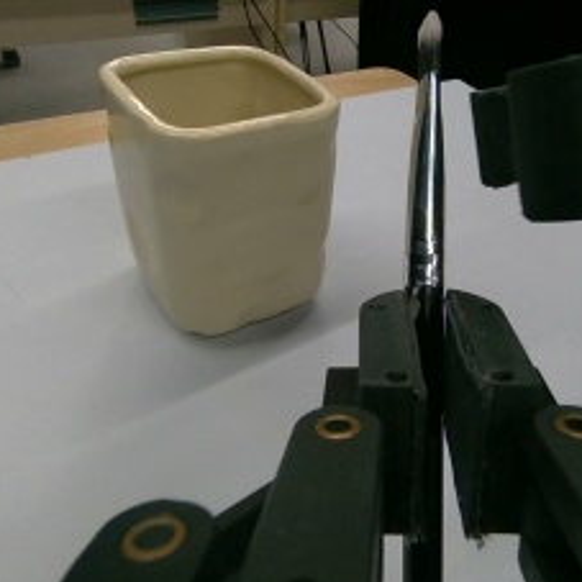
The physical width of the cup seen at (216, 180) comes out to 95 mm.
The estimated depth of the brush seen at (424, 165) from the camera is 92 mm.
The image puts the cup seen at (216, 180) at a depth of 208 mm.
